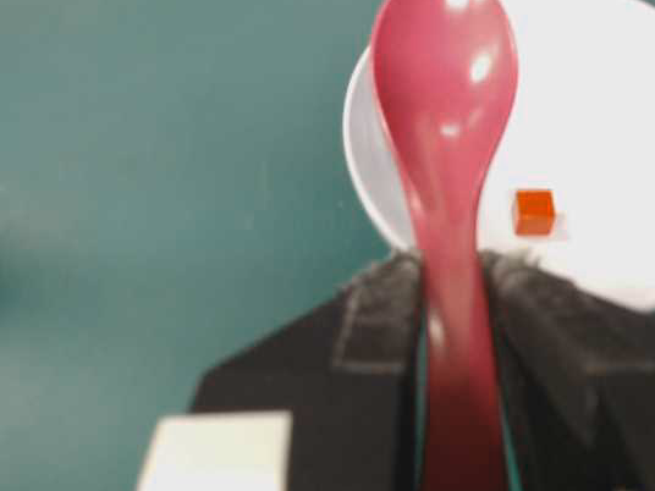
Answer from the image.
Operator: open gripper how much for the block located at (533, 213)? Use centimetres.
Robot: 1.7 centimetres
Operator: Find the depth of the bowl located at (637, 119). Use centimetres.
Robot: 34.1 centimetres
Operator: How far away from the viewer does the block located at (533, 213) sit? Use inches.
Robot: 12.7 inches
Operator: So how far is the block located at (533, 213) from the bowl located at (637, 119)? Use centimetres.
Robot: 6.6 centimetres
